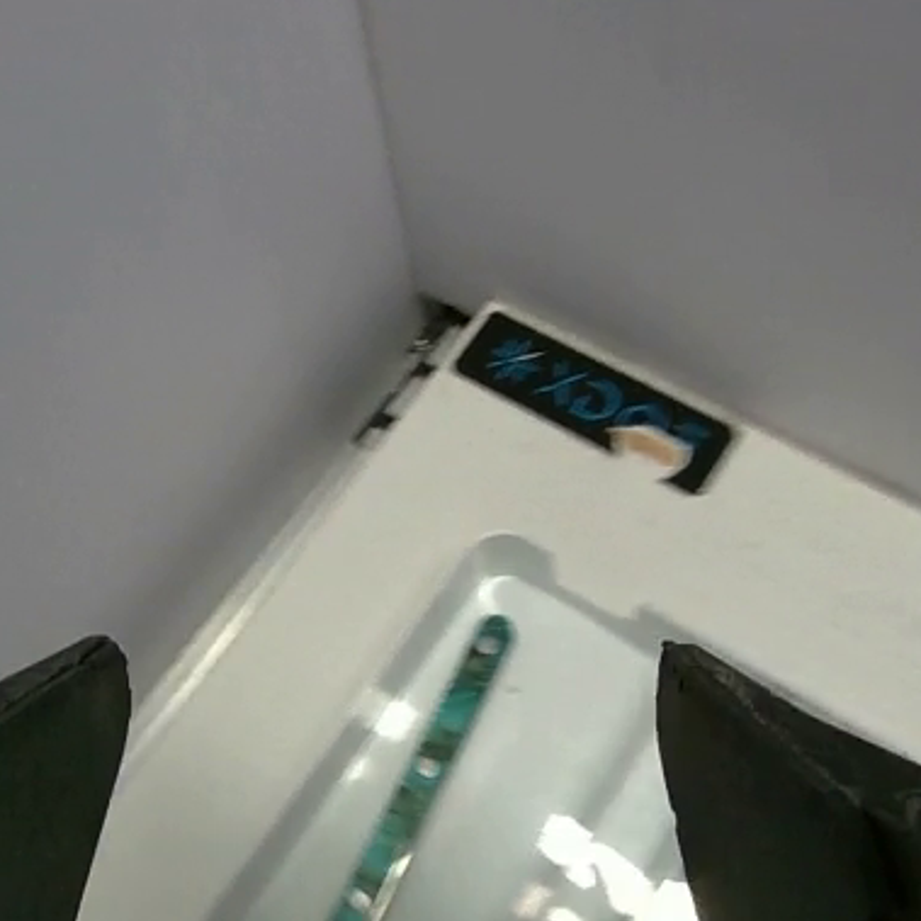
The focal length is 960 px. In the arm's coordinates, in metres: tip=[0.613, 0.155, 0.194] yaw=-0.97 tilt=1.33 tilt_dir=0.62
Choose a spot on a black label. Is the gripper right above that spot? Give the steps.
Black label: pixel (589, 399)
Where the gripper would land: (455, 841)
Error right in the image ≈ 0.053 m
Error up in the image ≈ 0.162 m
Image right, in the arm's axes = (cos(yaw), sin(yaw)) = (cos(-0.97), sin(-0.97)) = (0.565, -0.825)
Image up, in the arm's axes = (-sin(yaw), cos(yaw)) = (0.825, 0.565)
Move = error right × image right + error up × image up = 0.053 × (0.565, -0.825) + 0.162 × (0.825, 0.565) = (0.164, 0.048) m
New position = tip + move = (0.613, 0.155) + (0.164, 0.048) = (0.777, 0.203) m
Distance to move = √(0.164² + 0.048²) = 0.171 m
Lined up (within 0.02 m)? 0.171 ≥ 0.02, so no
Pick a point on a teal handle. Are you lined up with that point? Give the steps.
Teal handle: pixel (387, 849)
Where the gripper would land: (455, 841)
Error right in the image ≈ -0.022 m
Error up in the image ≈ -0.003 m
Image right, in the arm's axes = (cos(yaw), sin(yaw)) = (cos(-0.97), sin(-0.97)) = (0.565, -0.825)
Image up, in the arm's axes = (-sin(yaw), cos(yaw)) = (0.825, 0.565)
Move = error right × image right + error up × image up = -0.022 × (0.565, -0.825) + (-0.003) × (0.825, 0.565) = (-0.015, 0.016) m
New position = tip + move = (0.613, 0.155) + (-0.015, 0.016) = (0.598, 0.171) m
Distance to move = √((-0.015)² + 0.016²) = 0.022 m
Lined up (within 0.02 m)? 0.022 ≥ 0.02, so no
